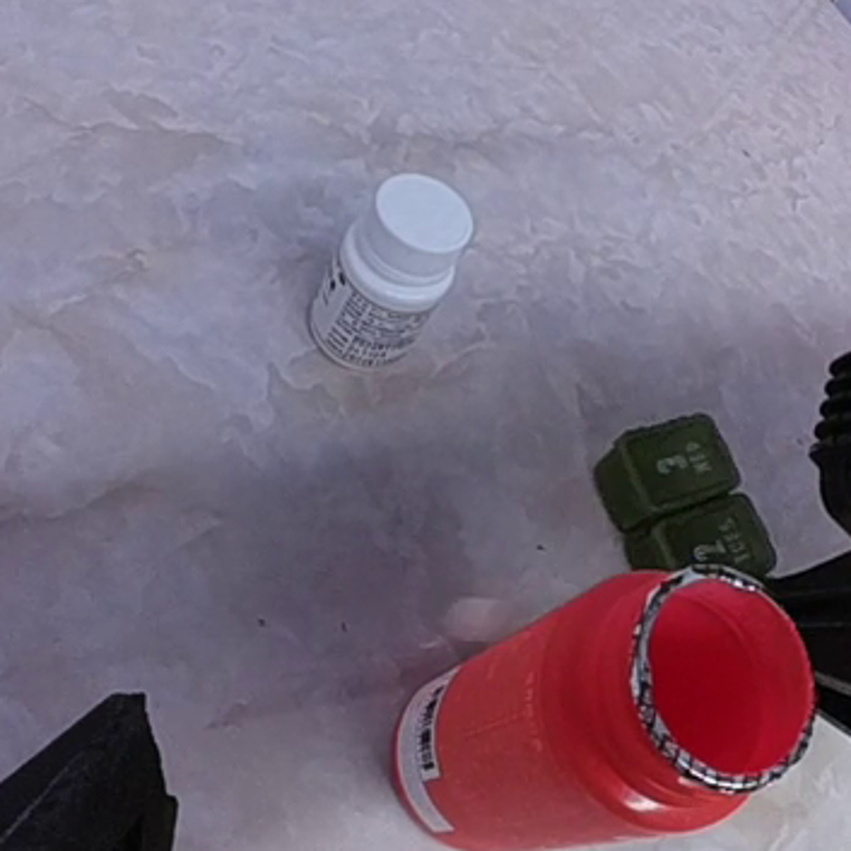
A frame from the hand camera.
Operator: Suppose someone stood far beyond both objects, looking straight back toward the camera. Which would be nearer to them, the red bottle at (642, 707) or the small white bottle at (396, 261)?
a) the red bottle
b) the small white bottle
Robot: b)
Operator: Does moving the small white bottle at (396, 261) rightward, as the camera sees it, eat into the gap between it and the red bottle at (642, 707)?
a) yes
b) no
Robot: a)
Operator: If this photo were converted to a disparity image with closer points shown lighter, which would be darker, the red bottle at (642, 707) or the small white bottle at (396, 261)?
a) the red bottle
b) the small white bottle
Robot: b)
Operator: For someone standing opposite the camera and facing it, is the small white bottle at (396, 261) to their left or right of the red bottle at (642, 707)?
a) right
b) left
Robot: a)
